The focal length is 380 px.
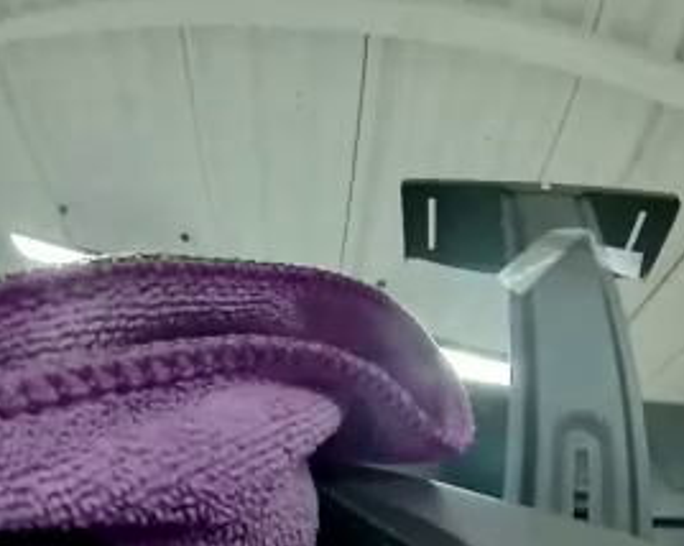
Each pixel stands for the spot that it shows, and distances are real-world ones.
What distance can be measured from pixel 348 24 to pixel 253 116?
650 mm

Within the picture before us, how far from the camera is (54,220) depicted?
2.318 metres

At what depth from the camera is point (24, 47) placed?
137.6 centimetres

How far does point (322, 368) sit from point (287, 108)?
5.181 feet

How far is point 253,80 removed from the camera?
1.422m

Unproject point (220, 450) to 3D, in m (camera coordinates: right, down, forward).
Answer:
(-0.020, 0.031, 0.061)

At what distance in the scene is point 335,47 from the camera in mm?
1274

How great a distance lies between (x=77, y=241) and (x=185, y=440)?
10.188 ft

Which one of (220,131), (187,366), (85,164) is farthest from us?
(85,164)

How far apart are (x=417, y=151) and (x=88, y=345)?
1572mm

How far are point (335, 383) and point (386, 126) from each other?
1.513 meters

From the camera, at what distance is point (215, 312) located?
0.072 m

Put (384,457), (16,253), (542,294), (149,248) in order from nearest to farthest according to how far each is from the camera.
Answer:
(384,457) → (542,294) → (149,248) → (16,253)

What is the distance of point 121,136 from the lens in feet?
5.689

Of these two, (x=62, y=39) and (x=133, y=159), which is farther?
(x=133, y=159)

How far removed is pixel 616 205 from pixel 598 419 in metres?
0.223

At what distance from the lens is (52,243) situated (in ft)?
6.165

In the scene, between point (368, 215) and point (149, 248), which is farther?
point (149, 248)

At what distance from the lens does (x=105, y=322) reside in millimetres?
59

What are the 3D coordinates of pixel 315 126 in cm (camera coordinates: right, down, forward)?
(-9.8, -59.8, 151.9)

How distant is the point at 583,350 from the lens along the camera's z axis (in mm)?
215

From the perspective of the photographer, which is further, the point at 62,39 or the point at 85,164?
the point at 85,164

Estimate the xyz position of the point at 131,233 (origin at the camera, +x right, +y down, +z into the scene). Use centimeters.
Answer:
(-136.2, -25.9, 226.9)
